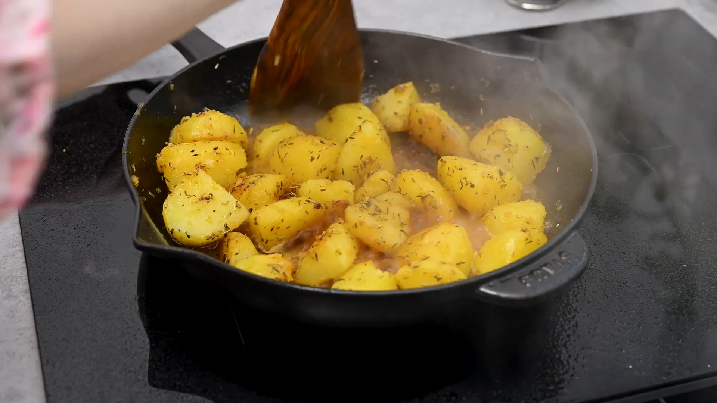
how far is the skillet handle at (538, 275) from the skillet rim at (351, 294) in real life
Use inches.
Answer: Approximately 3.8 inches
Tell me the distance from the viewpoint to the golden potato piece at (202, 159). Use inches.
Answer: Approximately 22.2 inches
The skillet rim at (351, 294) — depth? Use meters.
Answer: Approximately 0.440 meters
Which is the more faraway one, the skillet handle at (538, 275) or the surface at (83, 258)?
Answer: The surface at (83, 258)
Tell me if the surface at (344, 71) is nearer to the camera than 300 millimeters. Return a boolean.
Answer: False
